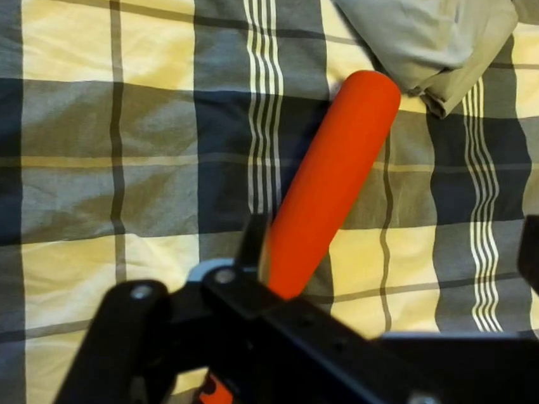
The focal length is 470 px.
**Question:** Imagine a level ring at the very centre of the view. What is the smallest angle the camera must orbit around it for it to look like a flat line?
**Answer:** 69 deg

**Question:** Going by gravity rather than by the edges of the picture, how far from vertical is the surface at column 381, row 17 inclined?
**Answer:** 32 deg

